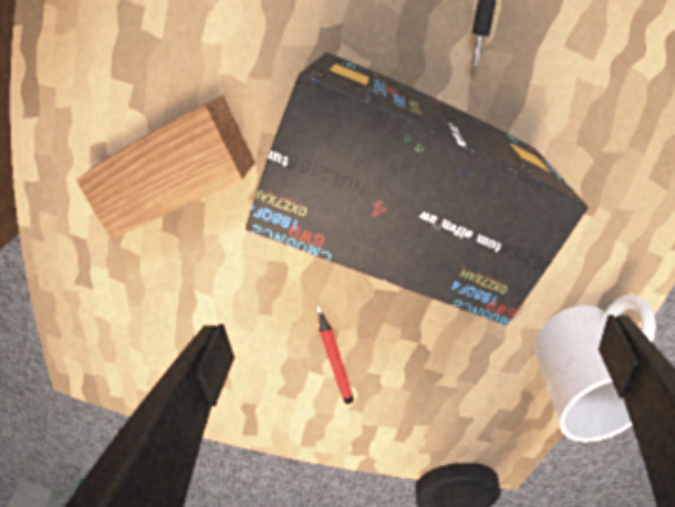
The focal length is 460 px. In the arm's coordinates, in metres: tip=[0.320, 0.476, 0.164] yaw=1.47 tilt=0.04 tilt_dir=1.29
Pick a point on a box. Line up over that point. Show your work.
Box: at (411, 192)
Going straight down, the gripper lands at: (405, 212)
Error right in the image ~ 0.002 m
Error up in the image ~ 0.009 m
Image right, in the arm's axes = (cos(yaw), sin(yaw)) = (cos(1.47), sin(1.47)) = (0.101, 0.995)
Image up, in the arm's axes = (-sin(yaw), cos(yaw)) = (-0.995, 0.101)
Move = error right * image right + error up * image up = 0.002 * (0.101, 0.995) + 0.009 * (-0.995, 0.101) = (-0.009, 0.003) m
Goal = tip + move = (0.320, 0.476) + (-0.009, 0.003) = (0.311, 0.479) m
Length of the move = sqrt((-0.009)**2 + 0.003**2) = 0.009 m
Lined up before moving (within 0.02 m)? 0.009 < 0.02, so yes
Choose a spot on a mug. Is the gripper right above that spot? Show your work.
Mug: at (585, 369)
Going straight down, the gripper lands at: (405, 212)
Error right in the image ~ 0.114 m
Error up in the image ~ -0.126 m
Image right, in the arm's axes = (cos(yaw), sin(yaw)) = (cos(1.47), sin(1.47)) = (0.101, 0.995)
Image up, in the arm's axes = (-sin(yaw), cos(yaw)) = (-0.995, 0.101)
Move = error right * image right + error up * image up = 0.114 * (0.101, 0.995) + (-0.126) * (-0.995, 0.101) = (0.137, 0.101) m
Goal = tip + move = (0.320, 0.476) + (0.137, 0.101) = (0.457, 0.577) m
Length of the move = sqrt(0.137**2 + 0.101**2) = 0.170 m
Lined up (within 0.02 m)? 0.170 >= 0.02, so no
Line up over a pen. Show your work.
Pen: at (335, 358)
Going straight down, the gripper lands at: (405, 212)
Error right in the image ~ -0.054 m
Error up in the image ~ -0.152 m
Image right, in the arm's axes = (cos(yaw), sin(yaw)) = (cos(1.47), sin(1.47)) = (0.101, 0.995)
Image up, in the arm's axes = (-sin(yaw), cos(yaw)) = (-0.995, 0.101)
Move = error right * image right + error up * image up = -0.054 * (0.101, 0.995) + (-0.152) * (-0.995, 0.101) = (0.146, -0.069) m
Goal = tip + move = (0.320, 0.476) + (0.146, -0.069) = (0.466, 0.407) m
Length of the move = sqrt(0.146**2 + (-0.069)**2) = 0.161 m
Lined up before moving (within 0.02 m)? 0.161 >= 0.02, so no
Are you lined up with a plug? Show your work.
Plug: at (483, 19)
Going straight down, the gripper lands at: (405, 212)
Error right in the image ~ 0.045 m
Error up in the image ~ 0.075 m
Image right, in the arm's axes = (cos(yaw), sin(yaw)) = (cos(1.47), sin(1.47)) = (0.101, 0.995)
Image up, in the arm's axes = (-sin(yaw), cos(yaw)) = (-0.995, 0.101)
Move = error right * image right + error up * image up = 0.045 * (0.101, 0.995) + 0.075 * (-0.995, 0.101) = (-0.070, 0.052) m
Goal = tip + move = (0.320, 0.476) + (-0.070, 0.052) = (0.250, 0.528) m
Length of the move = sqrt((-0.070)**2 + 0.052**2) = 0.087 m
Lined up (within 0.02 m)? 0.087 >= 0.02, so no
